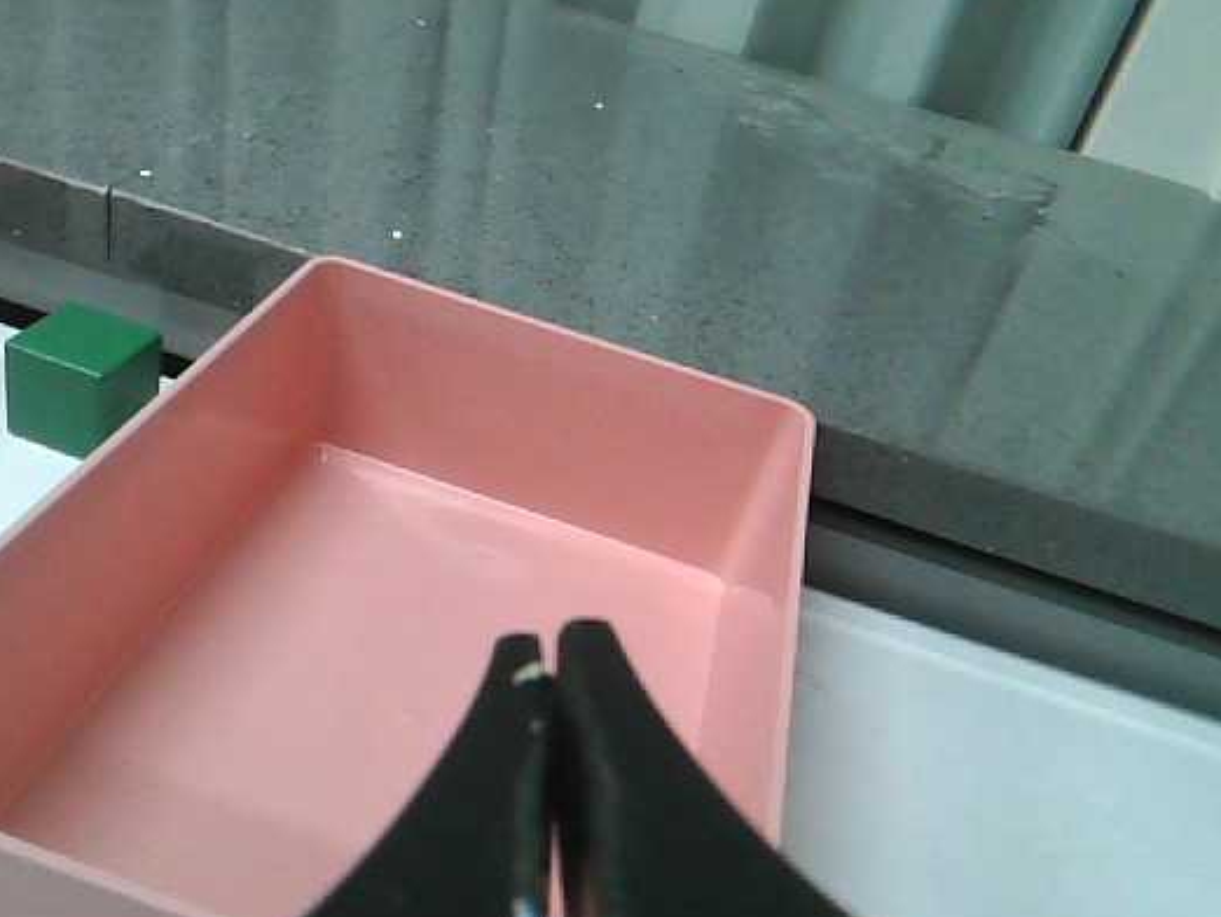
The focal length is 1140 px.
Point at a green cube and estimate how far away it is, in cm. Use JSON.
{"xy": [80, 368], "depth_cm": 50.1}
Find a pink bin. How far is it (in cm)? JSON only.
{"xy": [148, 726], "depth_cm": 40.6}
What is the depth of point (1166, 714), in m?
0.539
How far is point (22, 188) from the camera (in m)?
0.556
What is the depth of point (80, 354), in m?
0.508
